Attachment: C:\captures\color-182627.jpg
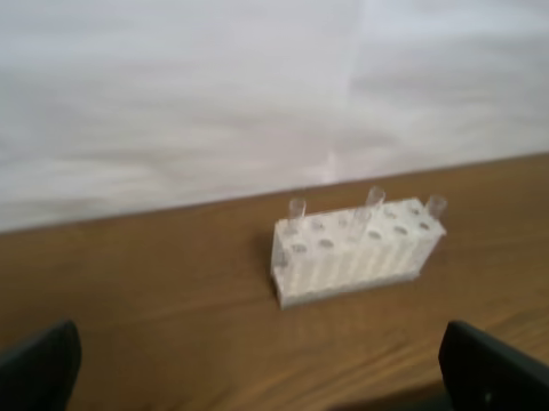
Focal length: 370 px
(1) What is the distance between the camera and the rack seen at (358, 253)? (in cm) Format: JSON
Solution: {"answer_cm": 39.3}
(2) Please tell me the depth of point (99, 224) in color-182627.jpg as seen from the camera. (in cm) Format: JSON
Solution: {"answer_cm": 49.9}
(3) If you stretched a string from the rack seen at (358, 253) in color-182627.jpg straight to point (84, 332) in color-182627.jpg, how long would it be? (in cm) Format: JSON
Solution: {"answer_cm": 30.7}
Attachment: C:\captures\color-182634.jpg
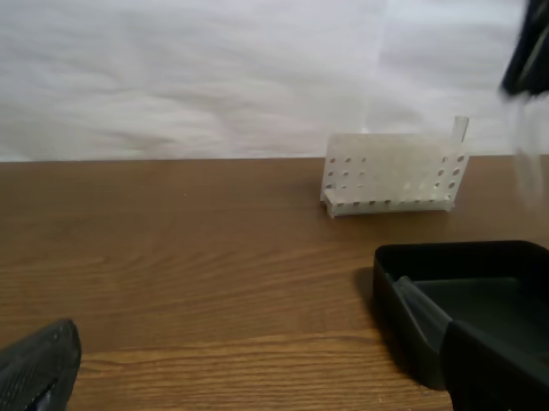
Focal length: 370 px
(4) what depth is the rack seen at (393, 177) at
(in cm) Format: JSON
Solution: {"answer_cm": 48.6}
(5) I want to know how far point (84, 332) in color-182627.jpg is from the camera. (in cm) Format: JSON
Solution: {"answer_cm": 39.0}
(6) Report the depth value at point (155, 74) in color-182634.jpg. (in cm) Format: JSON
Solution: {"answer_cm": 54.6}
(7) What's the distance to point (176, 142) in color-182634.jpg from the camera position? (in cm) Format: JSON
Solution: {"answer_cm": 60.7}
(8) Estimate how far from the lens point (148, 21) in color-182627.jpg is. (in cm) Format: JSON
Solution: {"answer_cm": 35.2}
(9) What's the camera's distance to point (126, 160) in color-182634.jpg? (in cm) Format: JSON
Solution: {"answer_cm": 60.1}
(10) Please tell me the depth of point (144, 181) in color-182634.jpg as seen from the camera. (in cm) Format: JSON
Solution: {"answer_cm": 54.1}
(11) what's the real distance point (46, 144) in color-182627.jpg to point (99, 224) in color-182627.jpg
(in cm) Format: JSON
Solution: {"answer_cm": 13.2}
